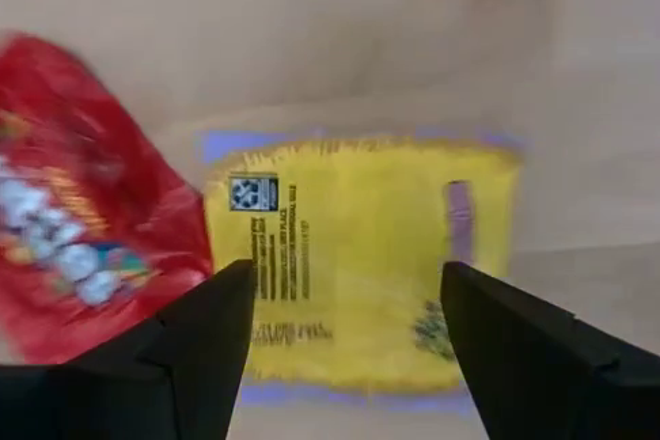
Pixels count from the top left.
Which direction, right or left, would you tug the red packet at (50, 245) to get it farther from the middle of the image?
left
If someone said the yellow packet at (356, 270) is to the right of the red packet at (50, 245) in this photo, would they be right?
yes
